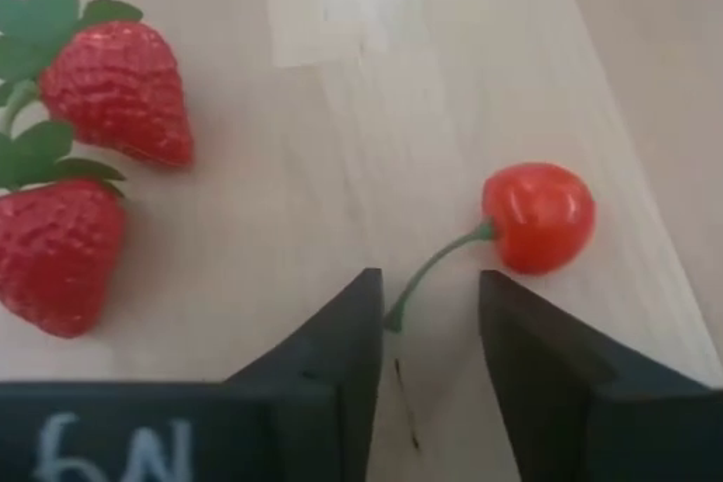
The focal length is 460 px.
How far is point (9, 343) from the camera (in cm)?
10.5
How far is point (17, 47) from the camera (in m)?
0.102
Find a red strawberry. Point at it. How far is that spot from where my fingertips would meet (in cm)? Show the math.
Where the fingertips would meet: pixel (430, 304), depth ≈ 10.9 cm
Red strawberry: pixel (32, 242), depth ≈ 8.8 cm
Forward = object depth - fingertip depth = 8.8 - 10.9 = -2.1 cm
Right of the fingertips ≈ -7.9 cm
Down from the fingertips ≈ -1.5 cm
Distance = √(forward² + right² + down²) = √((-2.1)² + (-7.9)² + (-1.5)²) = 8.3 cm
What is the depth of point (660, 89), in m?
0.129
